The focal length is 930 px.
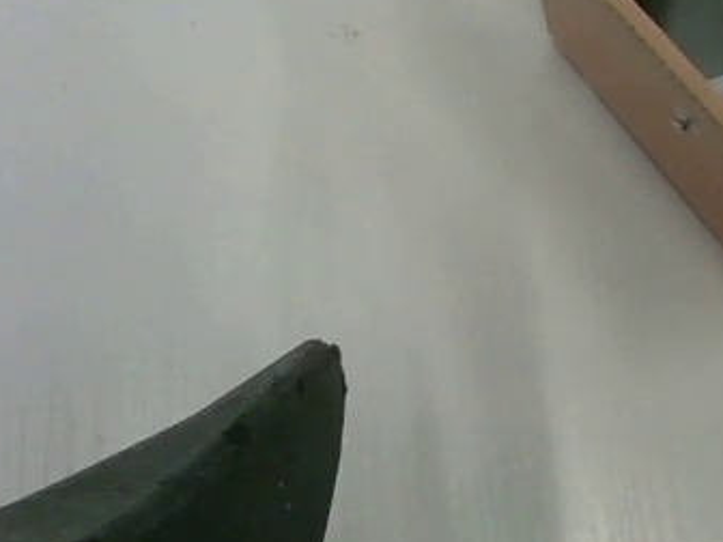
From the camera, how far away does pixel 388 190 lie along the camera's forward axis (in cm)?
23.9

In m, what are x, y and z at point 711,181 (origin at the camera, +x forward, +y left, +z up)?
(0.196, -0.077, 0.020)

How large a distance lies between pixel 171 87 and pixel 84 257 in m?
0.047

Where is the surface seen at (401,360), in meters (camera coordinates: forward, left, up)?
(0.228, -0.010, -0.021)

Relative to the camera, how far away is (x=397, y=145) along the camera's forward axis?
0.243m

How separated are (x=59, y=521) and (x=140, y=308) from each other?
147mm

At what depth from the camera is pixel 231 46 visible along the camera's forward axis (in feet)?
0.823

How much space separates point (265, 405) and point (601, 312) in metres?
0.133

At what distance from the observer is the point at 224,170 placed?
0.242 m

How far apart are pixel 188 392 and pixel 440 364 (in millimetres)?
58

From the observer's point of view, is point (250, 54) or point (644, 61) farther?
point (250, 54)

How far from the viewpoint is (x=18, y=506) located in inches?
3.74

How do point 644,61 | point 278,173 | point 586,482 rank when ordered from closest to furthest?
point 644,61 < point 586,482 < point 278,173

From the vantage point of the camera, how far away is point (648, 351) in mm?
227

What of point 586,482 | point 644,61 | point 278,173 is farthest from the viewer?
point 278,173

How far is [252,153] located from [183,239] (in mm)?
27

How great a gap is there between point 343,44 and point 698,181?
101 mm

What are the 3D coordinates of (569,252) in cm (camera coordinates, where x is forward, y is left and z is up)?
(23.4, -5.3, 0.5)

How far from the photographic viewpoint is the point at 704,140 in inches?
6.90

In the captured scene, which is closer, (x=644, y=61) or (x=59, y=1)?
(x=644, y=61)

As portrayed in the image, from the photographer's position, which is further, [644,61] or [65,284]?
[65,284]

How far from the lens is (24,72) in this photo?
0.819 feet

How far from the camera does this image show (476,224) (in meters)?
0.237
